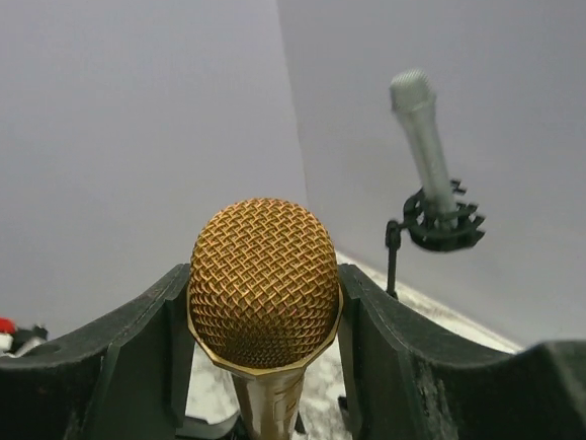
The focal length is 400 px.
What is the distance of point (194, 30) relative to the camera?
0.578 meters

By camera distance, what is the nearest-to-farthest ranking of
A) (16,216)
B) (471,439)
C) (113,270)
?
(471,439) < (16,216) < (113,270)

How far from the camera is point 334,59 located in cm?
63.8

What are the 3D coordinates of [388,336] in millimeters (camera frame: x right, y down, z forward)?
(20, 24, 82)

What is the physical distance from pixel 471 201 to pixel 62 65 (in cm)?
58.5

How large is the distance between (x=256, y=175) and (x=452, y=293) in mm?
424

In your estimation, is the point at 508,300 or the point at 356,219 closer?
the point at 508,300

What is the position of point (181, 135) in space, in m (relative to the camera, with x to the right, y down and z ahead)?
(-0.176, -0.133, 0.625)

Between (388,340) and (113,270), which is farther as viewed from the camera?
(113,270)

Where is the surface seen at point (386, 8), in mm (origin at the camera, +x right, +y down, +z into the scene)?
(125, -283, 533)

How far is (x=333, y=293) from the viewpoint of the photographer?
0.108 m

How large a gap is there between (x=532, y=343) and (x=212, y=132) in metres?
0.630

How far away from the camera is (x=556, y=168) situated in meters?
0.486

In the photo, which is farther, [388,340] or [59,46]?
[59,46]

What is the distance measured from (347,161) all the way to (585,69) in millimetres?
391

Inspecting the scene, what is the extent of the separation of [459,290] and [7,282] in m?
0.708

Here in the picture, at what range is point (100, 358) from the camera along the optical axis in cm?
6.7

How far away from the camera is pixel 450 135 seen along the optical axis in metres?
0.564

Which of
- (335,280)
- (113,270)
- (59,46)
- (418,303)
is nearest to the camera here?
(335,280)

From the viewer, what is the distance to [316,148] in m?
0.789

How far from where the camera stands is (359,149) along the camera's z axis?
2.317 feet

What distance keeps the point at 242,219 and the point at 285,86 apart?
675 mm

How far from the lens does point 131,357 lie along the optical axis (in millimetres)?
79
